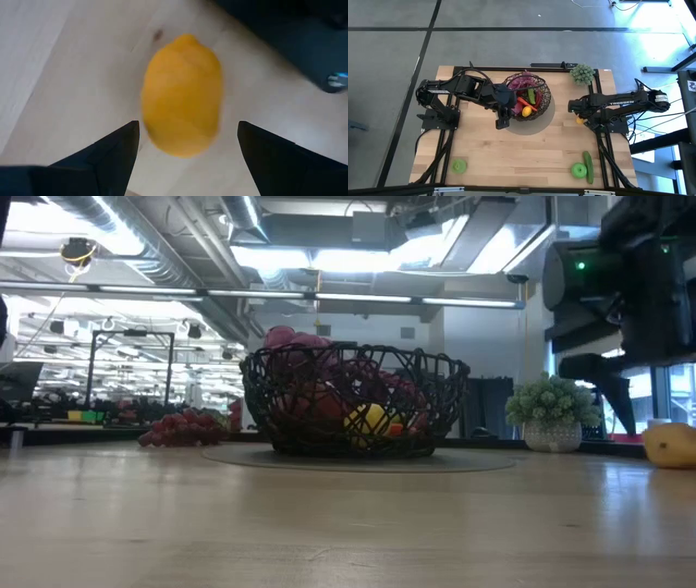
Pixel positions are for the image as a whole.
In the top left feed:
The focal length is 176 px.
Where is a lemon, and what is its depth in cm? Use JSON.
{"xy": [182, 95], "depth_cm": 9.6}
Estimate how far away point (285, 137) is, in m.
0.152
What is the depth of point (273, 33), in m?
0.109
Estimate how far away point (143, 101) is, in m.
0.107
